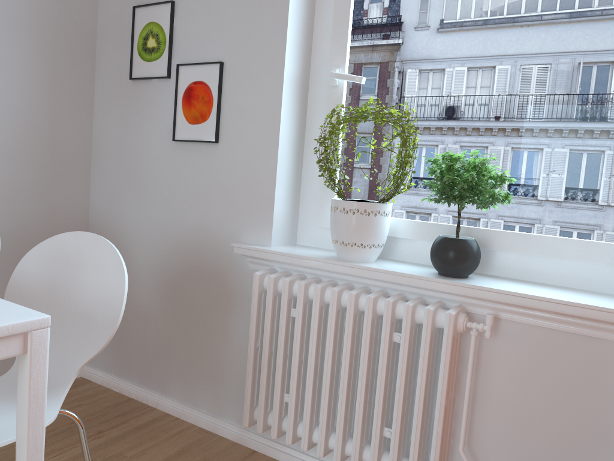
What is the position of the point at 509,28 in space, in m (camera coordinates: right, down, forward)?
(0.70, -0.63, 1.71)

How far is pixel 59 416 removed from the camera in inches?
88.2

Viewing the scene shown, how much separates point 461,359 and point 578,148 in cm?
74

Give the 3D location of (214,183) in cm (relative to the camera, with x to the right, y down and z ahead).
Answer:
(-31, -17, 218)

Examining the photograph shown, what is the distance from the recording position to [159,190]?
7.71 feet

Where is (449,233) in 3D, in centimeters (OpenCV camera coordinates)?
(54, 3, 182)

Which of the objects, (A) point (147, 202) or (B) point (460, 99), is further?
(A) point (147, 202)

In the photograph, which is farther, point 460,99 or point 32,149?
point 32,149

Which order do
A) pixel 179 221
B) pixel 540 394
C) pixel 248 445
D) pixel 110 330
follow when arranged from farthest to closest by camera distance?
pixel 179 221 > pixel 248 445 > pixel 540 394 > pixel 110 330

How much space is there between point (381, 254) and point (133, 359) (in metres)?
1.29

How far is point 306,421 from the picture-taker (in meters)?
1.82

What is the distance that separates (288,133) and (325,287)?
0.63 meters

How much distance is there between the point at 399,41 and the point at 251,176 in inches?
29.0

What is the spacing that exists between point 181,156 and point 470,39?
1.22 meters

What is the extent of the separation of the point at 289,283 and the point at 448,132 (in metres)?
0.75

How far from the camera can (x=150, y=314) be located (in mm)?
2409

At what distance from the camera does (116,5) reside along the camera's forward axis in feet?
8.07

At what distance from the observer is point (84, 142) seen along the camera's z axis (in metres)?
2.55

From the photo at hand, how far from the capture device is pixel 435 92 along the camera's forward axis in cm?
185

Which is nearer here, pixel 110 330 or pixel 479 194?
pixel 110 330

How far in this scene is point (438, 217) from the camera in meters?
1.85

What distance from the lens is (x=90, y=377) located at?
2629 millimetres

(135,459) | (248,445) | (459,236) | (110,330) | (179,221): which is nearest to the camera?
(110,330)
